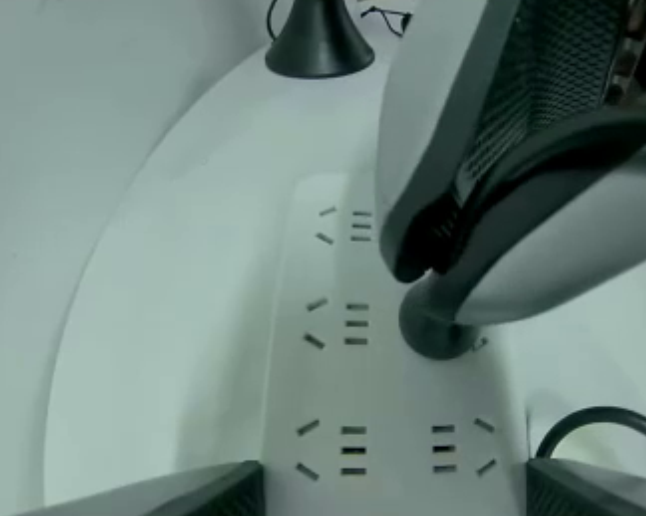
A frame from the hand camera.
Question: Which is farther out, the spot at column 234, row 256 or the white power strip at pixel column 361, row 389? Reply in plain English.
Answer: Comparing the white power strip at pixel column 361, row 389 and the spot at column 234, row 256, the more distant object is the spot at column 234, row 256.

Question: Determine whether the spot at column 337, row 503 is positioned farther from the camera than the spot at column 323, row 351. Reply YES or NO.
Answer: NO

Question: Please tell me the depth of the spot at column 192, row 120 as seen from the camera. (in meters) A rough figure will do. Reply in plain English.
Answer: Along the camera's viewing axis, the spot at column 192, row 120 is 0.24 metres out.

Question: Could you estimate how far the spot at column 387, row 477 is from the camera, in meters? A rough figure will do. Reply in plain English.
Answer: As far as I can tell, the spot at column 387, row 477 is 0.07 metres from the camera.

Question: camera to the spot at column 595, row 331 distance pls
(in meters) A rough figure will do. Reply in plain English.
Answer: In this image, the depth of the spot at column 595, row 331 is roughly 0.12 metres.

